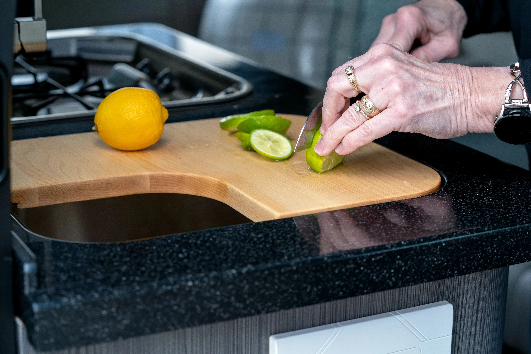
the whole lemon at pixel <130, 119> real width:
0.071 meters
the lime at pixel <241, 118> major axis length:
0.057 meters
length of the cutting board curved cutout at pixel <211, 171>:
0.385 meters
